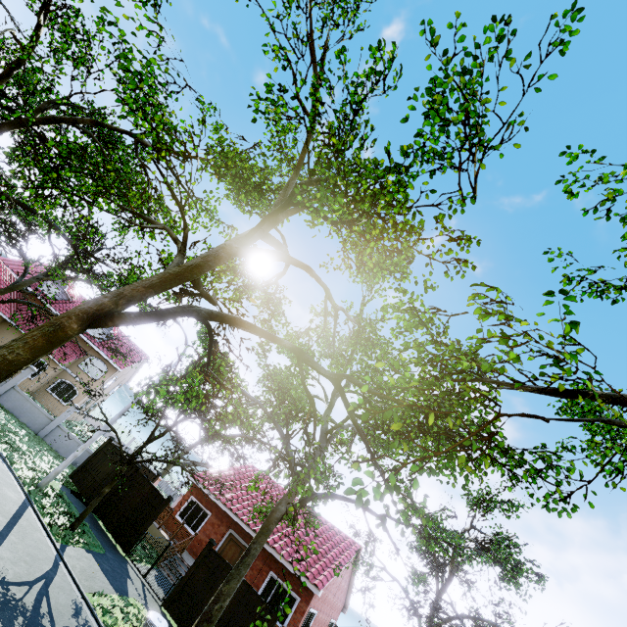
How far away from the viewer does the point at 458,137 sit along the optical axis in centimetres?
653

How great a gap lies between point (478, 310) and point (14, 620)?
1110 cm

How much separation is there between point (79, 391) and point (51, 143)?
1147 inches

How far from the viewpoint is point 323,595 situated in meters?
17.3

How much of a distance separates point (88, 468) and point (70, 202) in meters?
14.2

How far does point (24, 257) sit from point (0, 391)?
953cm

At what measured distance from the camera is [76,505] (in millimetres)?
14703

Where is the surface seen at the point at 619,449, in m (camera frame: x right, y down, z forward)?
(5.34, 2.37, 5.46)

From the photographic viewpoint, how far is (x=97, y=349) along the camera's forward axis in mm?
30859

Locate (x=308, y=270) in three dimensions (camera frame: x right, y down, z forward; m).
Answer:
(-0.17, -1.34, 9.84)

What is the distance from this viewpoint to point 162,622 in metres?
8.84

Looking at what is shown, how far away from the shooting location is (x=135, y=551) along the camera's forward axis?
14.9 meters

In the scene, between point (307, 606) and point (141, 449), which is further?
point (307, 606)

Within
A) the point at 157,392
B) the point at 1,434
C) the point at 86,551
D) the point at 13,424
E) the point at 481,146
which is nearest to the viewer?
the point at 481,146

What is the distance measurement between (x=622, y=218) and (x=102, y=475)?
74.6 ft

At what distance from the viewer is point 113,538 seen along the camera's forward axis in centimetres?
1440

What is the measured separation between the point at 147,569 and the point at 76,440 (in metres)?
10.8

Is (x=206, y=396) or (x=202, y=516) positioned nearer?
(x=206, y=396)

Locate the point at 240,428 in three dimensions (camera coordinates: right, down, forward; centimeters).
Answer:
(-270, 426, 1160)

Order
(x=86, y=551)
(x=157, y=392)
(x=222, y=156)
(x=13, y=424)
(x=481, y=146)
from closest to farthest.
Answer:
(x=481, y=146), (x=157, y=392), (x=222, y=156), (x=86, y=551), (x=13, y=424)

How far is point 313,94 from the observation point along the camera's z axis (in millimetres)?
7258

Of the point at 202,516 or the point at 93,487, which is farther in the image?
the point at 202,516

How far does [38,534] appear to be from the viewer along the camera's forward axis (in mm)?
10359
